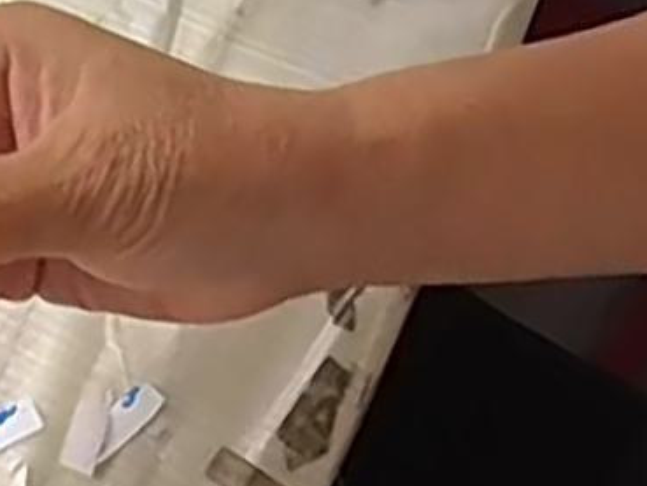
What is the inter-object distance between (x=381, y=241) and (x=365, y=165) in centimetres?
2.1

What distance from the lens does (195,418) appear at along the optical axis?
0.360 m

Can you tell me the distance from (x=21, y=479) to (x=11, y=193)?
5.86 inches

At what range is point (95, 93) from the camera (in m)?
0.245

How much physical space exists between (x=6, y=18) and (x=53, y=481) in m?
0.151

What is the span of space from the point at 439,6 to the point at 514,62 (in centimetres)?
12.0

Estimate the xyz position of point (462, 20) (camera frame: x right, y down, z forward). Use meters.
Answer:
(0.047, -0.076, 0.416)

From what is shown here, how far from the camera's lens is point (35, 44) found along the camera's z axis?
0.819ft

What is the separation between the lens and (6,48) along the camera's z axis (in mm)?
246

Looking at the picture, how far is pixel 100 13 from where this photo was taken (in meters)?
0.403

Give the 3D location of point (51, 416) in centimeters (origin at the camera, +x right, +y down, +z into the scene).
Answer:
(-7.9, 5.1, 35.3)

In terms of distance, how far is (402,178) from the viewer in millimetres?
275

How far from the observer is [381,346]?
0.372 metres

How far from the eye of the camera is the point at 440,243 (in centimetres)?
29.2

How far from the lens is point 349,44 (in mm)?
408

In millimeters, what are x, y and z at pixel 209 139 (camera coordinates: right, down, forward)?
(-23, -21, 248)
